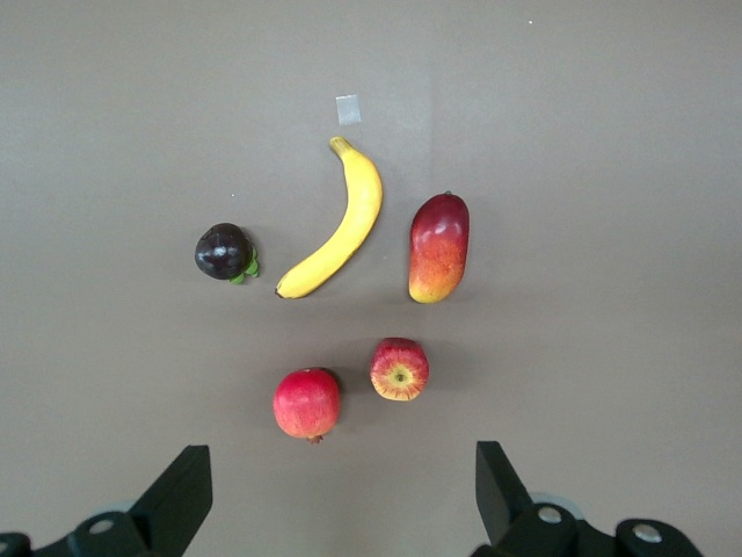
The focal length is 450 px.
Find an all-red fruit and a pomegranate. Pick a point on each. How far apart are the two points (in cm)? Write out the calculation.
All-red fruit: at (400, 368), depth ≈ 48.5 cm
Pomegranate: at (307, 395), depth ≈ 49.5 cm
Difference in the image plane ≈ 10.6 cm
Depth difference = 49.5 - 48.5 = 1.0 cm
Total distance = √(difference in the image plane² + depth difference²) = √(10.6² + 1.0²) = 10.6 cm
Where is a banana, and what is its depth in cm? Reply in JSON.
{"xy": [310, 273], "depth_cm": 49.6}
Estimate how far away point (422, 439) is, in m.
0.567
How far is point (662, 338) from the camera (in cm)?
53.4
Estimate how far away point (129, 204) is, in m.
0.519
